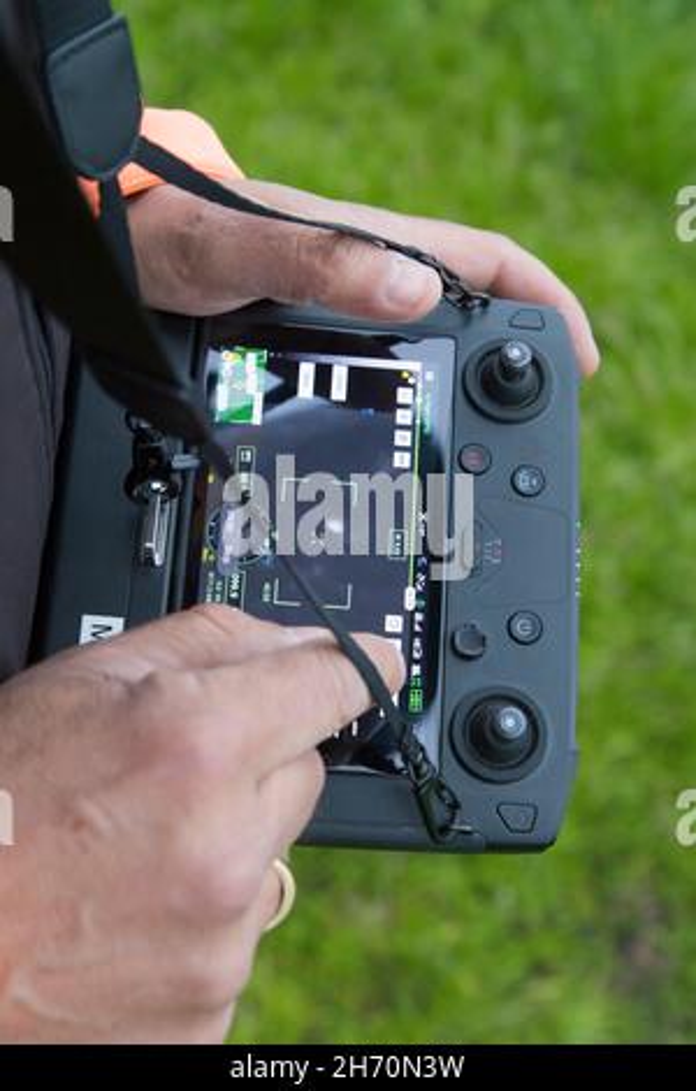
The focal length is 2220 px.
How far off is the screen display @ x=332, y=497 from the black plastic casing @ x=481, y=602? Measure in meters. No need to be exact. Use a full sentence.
Measured in 3D, the distance from the black plastic casing @ x=481, y=602 to the screen display @ x=332, y=497 is 0.06 meters.
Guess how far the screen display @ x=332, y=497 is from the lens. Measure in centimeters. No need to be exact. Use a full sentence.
The screen display @ x=332, y=497 appears at a camera distance of 70 centimeters.
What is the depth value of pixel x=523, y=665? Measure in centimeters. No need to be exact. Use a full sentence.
The camera is separated from pixel x=523, y=665 by 70 centimeters.
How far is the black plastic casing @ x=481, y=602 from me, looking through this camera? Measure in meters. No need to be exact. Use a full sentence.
Looking through the camera, the black plastic casing @ x=481, y=602 is about 0.70 meters away.
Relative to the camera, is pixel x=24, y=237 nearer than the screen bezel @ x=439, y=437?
yep
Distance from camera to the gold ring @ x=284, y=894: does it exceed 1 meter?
nope
